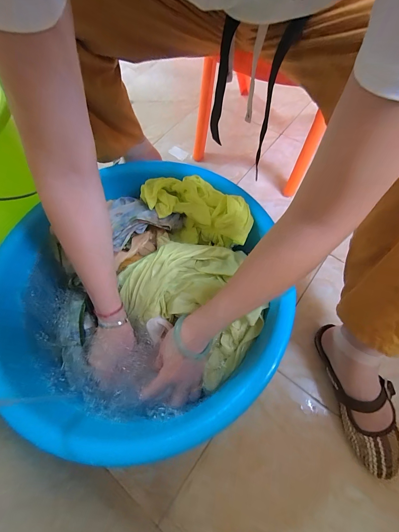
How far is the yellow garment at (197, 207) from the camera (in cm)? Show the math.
Endpoints: (142, 185), (247, 237)
True span ≈ 22.5 cm
Apparent span = √((247 - 142)² + (237 - 185)²) = 117 px
Focal length ≈ 250 px
Depth = focal length · true span / apparent span = 250 · 22.5 / 117 = 48.1 cm
